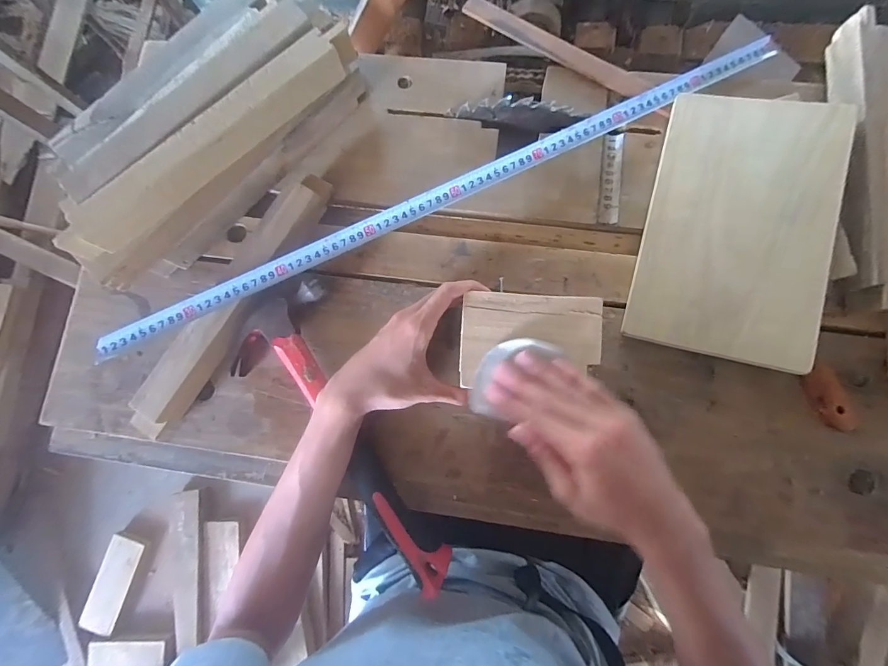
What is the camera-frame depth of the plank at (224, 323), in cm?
42.6
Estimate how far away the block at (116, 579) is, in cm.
122.4
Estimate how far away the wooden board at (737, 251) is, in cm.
39.4
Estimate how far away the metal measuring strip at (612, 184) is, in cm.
44.6
